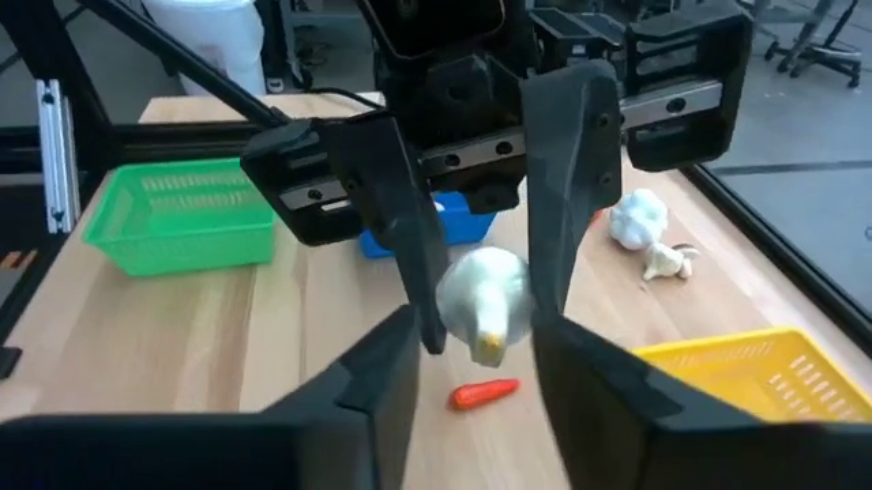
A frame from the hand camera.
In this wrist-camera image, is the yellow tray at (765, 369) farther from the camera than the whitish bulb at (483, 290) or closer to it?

farther

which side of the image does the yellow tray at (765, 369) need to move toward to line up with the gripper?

left

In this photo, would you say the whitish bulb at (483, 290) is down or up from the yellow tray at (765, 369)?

up

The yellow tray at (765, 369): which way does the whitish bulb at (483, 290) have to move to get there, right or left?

right

